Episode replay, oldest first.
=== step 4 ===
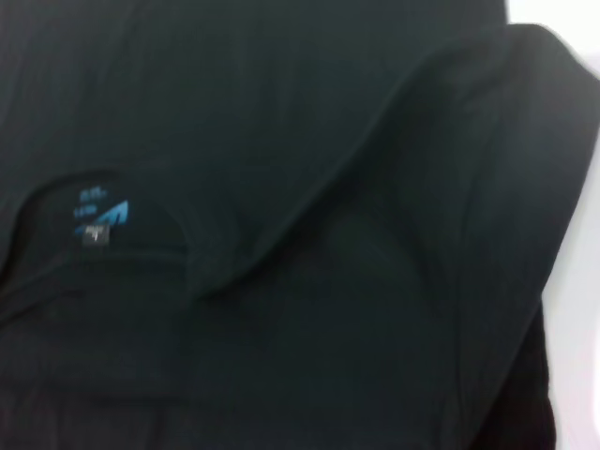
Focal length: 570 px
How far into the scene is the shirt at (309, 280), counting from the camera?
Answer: about 27.8 centimetres
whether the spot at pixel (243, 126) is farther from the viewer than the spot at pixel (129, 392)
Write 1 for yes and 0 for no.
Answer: 1
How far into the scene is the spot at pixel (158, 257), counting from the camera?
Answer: about 30.9 centimetres
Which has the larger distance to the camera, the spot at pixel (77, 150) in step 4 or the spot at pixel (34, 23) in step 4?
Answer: the spot at pixel (34, 23) in step 4
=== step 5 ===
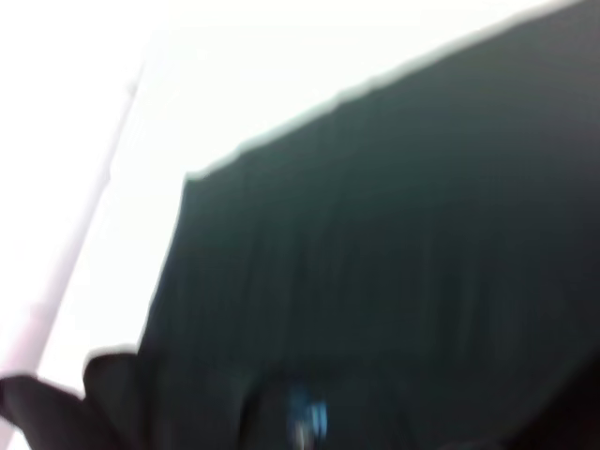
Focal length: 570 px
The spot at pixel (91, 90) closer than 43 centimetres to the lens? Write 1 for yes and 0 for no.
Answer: 0
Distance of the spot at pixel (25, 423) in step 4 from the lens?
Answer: about 29.4 centimetres
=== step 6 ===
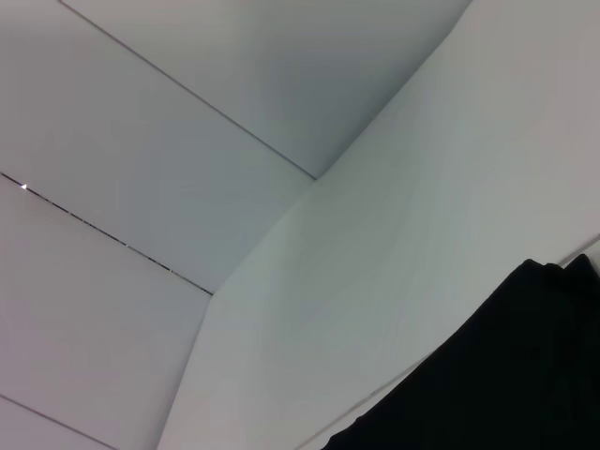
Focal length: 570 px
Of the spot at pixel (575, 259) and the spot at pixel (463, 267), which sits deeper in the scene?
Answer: the spot at pixel (463, 267)
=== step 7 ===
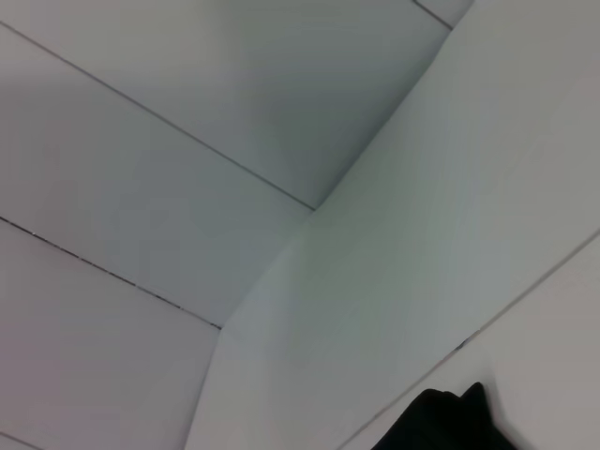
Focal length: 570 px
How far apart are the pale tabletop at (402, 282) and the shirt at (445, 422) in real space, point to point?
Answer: about 22.6 centimetres
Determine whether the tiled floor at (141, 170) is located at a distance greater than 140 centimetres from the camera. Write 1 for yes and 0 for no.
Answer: 0
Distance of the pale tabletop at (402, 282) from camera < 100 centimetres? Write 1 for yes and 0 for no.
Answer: 1
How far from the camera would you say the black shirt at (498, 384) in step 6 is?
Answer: about 35.5 centimetres
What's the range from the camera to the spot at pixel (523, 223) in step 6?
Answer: about 44.0 centimetres
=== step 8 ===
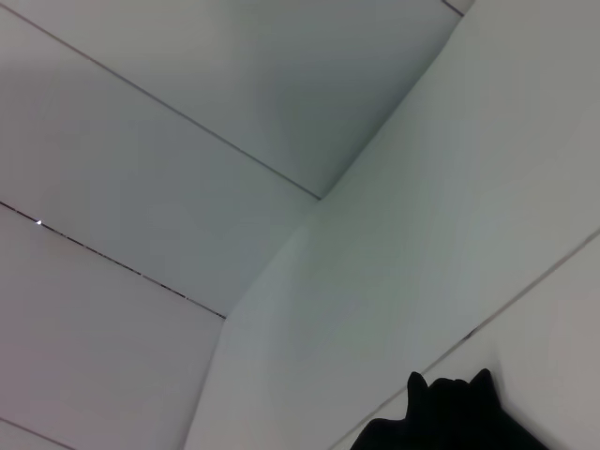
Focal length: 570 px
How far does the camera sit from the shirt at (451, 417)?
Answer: about 37.7 centimetres
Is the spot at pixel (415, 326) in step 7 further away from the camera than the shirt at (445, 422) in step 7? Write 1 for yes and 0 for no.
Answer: 1
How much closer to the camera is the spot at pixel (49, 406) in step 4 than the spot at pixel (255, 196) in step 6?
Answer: 75.5 centimetres
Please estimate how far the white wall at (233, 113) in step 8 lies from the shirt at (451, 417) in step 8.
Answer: about 68.6 centimetres
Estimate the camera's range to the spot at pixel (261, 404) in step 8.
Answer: about 77.1 centimetres
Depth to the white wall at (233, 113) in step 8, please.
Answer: about 94.7 centimetres
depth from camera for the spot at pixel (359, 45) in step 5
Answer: about 50.3 centimetres
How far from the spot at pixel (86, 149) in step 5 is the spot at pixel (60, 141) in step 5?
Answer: about 4.2 centimetres
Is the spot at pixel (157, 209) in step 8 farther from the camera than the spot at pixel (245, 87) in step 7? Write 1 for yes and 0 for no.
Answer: 1
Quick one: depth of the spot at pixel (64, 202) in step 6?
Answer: about 109.4 centimetres
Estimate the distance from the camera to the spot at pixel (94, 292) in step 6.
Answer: about 106.8 centimetres
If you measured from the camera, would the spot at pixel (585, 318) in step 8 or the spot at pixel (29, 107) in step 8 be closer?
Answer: the spot at pixel (585, 318) in step 8
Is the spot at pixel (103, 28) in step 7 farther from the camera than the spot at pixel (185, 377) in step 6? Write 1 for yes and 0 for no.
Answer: 0
